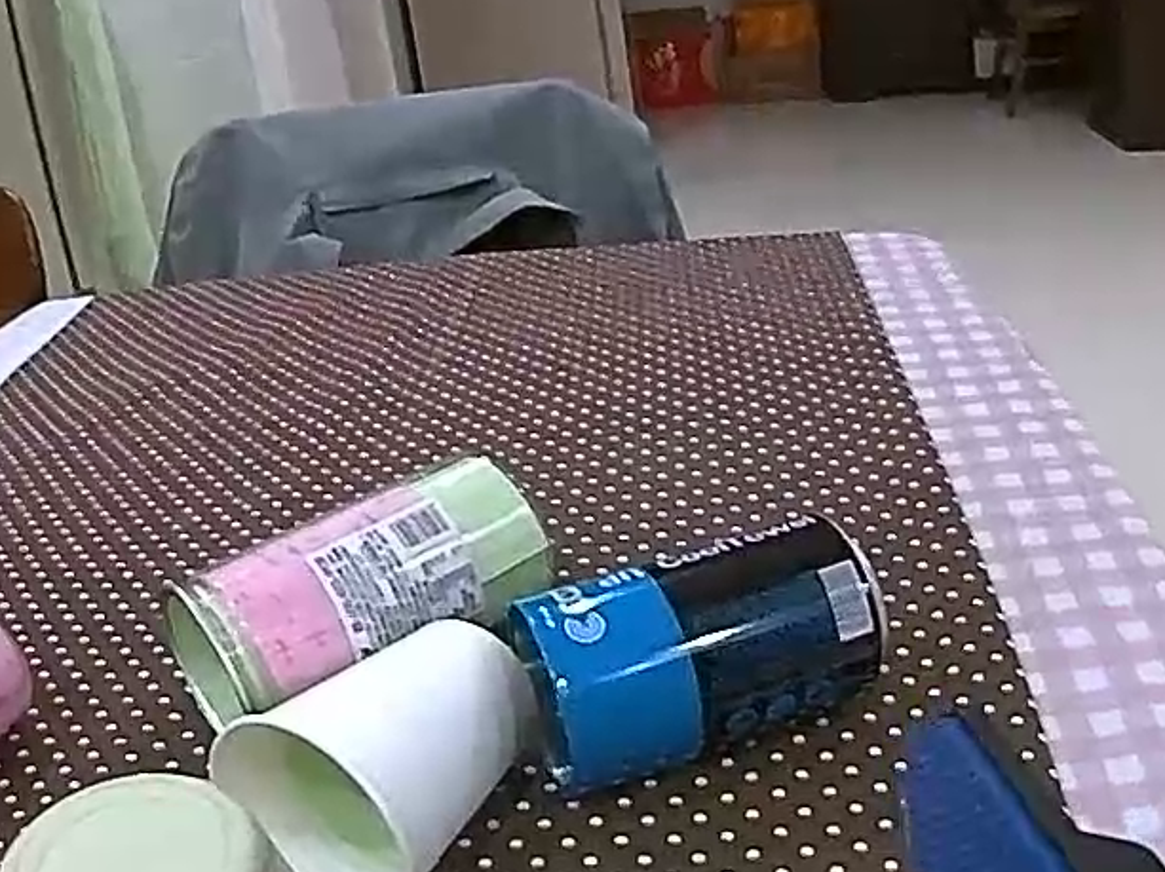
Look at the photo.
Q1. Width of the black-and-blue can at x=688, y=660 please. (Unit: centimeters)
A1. 5.9 centimeters

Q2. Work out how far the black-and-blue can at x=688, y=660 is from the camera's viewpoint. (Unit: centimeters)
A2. 33.5 centimeters

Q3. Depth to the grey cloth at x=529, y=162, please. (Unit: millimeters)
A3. 1100 millimeters

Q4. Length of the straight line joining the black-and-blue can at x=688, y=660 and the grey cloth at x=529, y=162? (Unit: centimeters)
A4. 82.4 centimeters

